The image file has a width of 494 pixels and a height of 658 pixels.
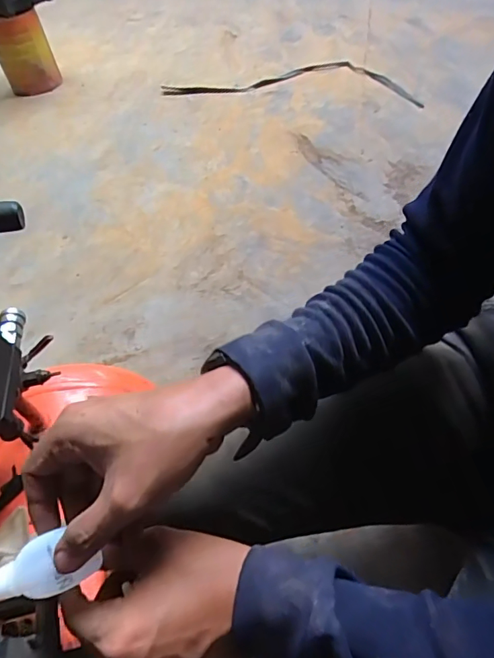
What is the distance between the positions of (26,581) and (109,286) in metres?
0.800

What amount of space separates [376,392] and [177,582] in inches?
10.55

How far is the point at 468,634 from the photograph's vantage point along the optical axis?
0.243 m

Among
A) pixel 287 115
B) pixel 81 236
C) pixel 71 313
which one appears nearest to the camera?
pixel 71 313

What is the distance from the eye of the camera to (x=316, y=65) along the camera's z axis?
1650mm

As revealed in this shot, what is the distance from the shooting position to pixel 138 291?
3.289 ft

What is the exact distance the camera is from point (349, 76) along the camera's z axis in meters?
1.593

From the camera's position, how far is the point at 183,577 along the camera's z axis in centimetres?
27.6

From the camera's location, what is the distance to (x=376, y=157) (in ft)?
4.140

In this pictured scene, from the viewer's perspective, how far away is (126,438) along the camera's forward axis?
26.2 cm

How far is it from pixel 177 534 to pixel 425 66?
1825 mm

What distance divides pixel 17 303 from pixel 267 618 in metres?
0.914

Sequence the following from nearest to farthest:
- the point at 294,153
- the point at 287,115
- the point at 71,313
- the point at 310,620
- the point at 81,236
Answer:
the point at 310,620, the point at 71,313, the point at 81,236, the point at 294,153, the point at 287,115

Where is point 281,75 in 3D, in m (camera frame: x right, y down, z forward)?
(0.123, -0.916, 1.622)

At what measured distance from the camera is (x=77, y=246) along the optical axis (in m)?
1.101

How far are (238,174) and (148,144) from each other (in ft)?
1.184

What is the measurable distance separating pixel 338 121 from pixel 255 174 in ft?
1.311

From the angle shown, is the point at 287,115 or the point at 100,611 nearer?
the point at 100,611

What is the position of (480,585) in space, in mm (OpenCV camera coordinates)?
(179, 196, 358)

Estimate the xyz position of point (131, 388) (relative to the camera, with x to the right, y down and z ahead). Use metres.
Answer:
(-0.138, 0.070, 0.563)

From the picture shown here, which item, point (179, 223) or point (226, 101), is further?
point (226, 101)

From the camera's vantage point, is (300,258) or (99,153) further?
(99,153)

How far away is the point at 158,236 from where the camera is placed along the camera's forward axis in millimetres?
1119
